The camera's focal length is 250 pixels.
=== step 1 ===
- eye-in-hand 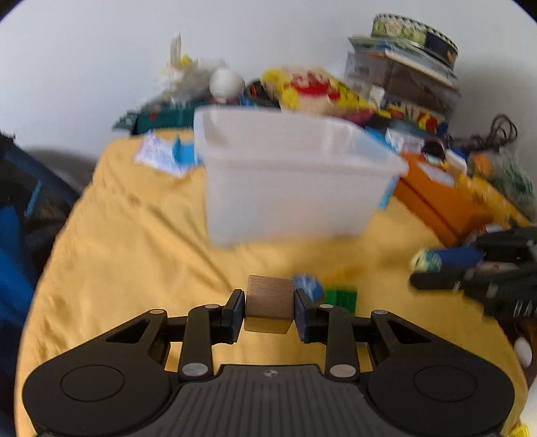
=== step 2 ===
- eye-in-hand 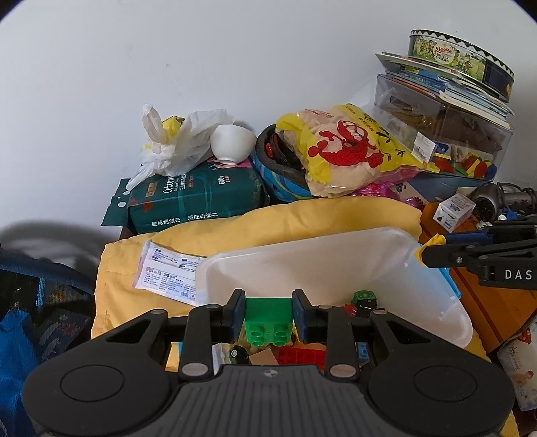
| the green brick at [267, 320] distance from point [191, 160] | 0.442m |
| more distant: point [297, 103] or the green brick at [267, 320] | Point [297, 103] |
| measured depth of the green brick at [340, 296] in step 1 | 0.256m |
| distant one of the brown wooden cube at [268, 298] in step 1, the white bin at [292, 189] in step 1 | The white bin |
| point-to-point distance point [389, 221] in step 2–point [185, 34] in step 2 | 0.560m |
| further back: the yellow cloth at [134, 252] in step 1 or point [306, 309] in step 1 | The yellow cloth at [134, 252] in step 1 |
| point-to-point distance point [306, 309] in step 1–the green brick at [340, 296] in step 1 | 0.158m |
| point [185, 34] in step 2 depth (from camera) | 0.376m |
